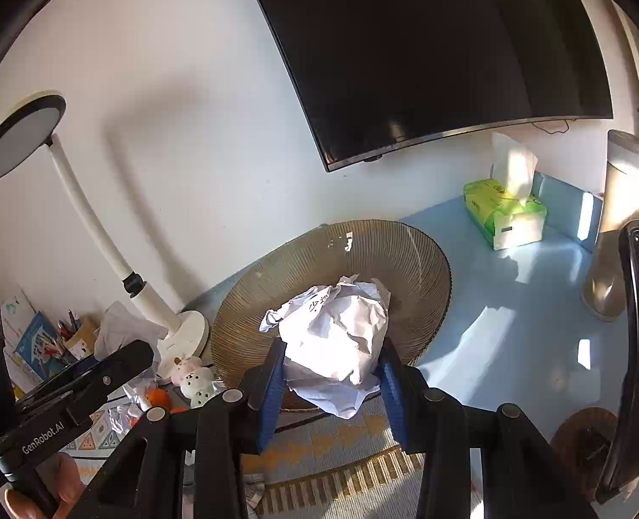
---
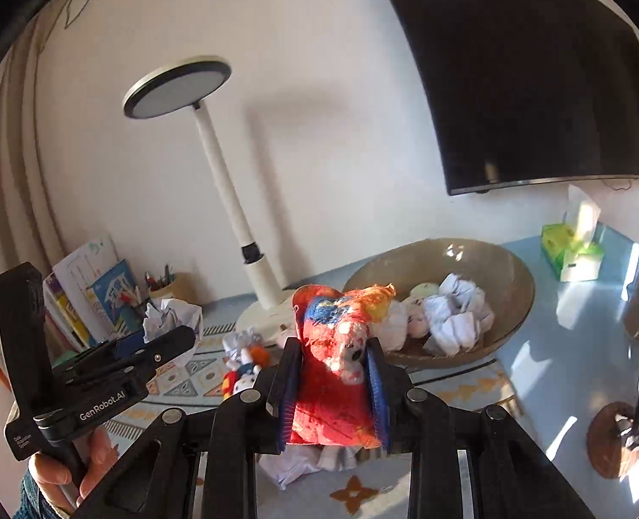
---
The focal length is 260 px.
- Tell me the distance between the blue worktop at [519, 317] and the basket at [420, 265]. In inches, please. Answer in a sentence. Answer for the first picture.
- The distance of the blue worktop at [519, 317] from the basket at [420, 265] is about 5.2 inches.
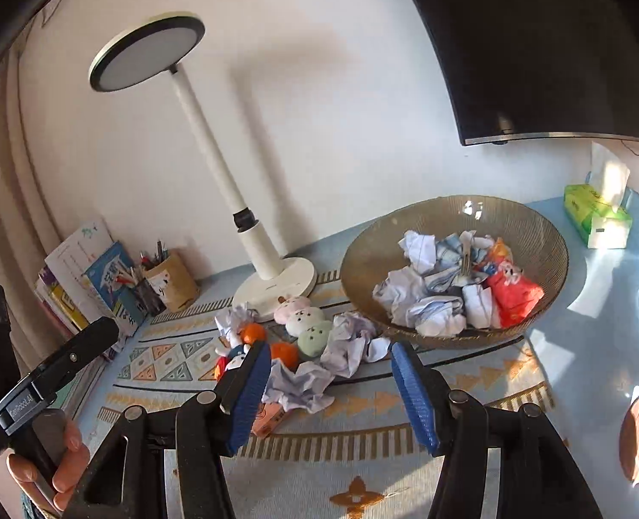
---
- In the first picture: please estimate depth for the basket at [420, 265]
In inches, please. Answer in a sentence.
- The range from the camera to the basket at [420, 265] is 10.8 inches.
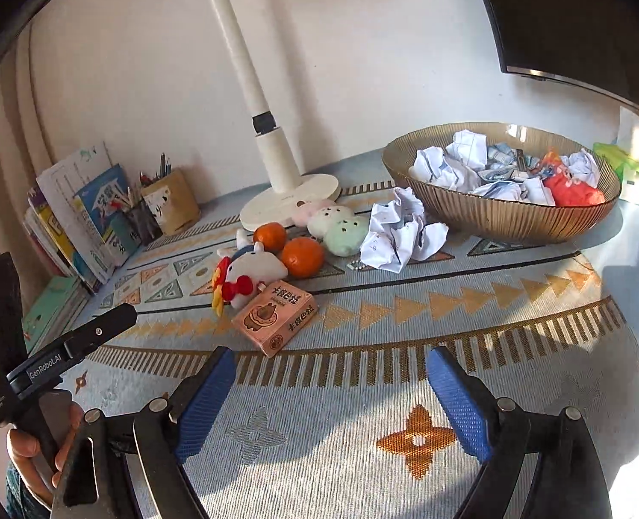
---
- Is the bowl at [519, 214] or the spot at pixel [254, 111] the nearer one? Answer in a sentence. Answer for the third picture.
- Between the spot at pixel [254, 111] and the bowl at [519, 214], the nearer to the camera turns out to be the bowl at [519, 214].
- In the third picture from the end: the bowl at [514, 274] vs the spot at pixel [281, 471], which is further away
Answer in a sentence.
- Comparing how far the bowl at [514, 274] and the spot at pixel [281, 471] are from the camera, the farther is the bowl at [514, 274].
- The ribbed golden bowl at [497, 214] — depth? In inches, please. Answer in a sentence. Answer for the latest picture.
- The range from the camera to the ribbed golden bowl at [497, 214] is 5.6 inches.
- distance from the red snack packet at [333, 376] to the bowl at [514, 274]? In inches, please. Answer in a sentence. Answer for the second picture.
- The actual distance between the red snack packet at [333, 376] and the bowl at [514, 274] is close to 13.0 inches.
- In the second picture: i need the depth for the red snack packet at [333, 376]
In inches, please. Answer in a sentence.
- The red snack packet at [333, 376] is at a depth of 4.0 inches.
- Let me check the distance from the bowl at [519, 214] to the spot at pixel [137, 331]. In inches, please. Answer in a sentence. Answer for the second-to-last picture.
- The distance separating the bowl at [519, 214] and the spot at pixel [137, 331] is roughly 32.4 inches.
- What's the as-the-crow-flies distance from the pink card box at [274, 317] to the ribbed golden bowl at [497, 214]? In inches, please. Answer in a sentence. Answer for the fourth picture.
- The real-world distance between the pink card box at [274, 317] and the ribbed golden bowl at [497, 214] is approximately 6.8 inches.
